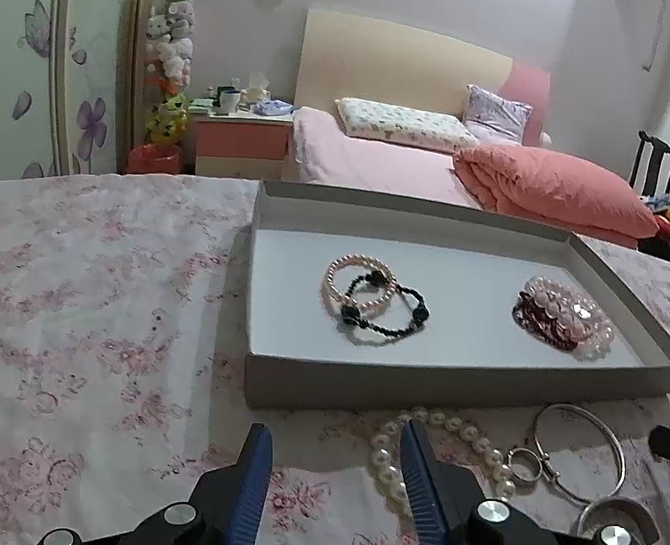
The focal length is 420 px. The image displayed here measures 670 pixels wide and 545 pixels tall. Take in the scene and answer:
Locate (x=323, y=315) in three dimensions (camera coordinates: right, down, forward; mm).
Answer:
(-7, 26, 259)

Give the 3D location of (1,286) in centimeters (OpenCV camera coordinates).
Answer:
(-23.5, 0.1, 22.7)

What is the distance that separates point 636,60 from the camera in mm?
2159

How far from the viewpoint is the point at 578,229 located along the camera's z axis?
127.5 centimetres

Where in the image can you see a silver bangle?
(579, 455)

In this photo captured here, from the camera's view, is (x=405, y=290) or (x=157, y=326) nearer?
(x=157, y=326)

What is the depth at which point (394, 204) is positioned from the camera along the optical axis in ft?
1.208

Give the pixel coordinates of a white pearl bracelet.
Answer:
(437,451)

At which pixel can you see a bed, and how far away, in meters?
(474, 166), 1.528 meters

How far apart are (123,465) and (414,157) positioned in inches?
69.14

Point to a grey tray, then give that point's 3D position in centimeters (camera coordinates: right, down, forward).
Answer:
[464, 387], at (6.6, 5.7, 19.9)

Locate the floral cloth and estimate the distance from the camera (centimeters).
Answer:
(20, 363), 18.0 centimeters

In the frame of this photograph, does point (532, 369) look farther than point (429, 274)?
No

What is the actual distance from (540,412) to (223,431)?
7.00 inches

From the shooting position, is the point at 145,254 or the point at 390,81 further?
the point at 390,81

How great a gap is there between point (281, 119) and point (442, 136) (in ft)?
2.457

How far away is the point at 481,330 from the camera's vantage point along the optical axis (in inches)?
10.83

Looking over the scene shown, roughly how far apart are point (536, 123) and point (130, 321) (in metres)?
2.653

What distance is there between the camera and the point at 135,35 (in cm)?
172.4

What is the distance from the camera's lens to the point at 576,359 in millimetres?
268

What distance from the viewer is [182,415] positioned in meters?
0.179

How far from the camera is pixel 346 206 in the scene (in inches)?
14.21
